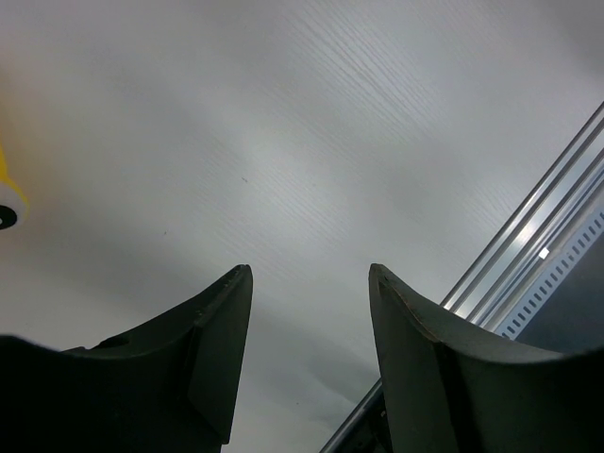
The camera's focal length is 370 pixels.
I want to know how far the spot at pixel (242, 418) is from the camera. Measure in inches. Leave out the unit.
15.9

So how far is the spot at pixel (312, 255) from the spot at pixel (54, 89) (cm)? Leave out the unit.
26.0

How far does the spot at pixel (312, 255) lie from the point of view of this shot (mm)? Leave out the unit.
377

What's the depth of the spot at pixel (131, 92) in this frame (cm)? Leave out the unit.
29.5

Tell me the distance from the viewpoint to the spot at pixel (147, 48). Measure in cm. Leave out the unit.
29.0

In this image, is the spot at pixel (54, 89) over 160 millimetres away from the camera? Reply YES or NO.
YES

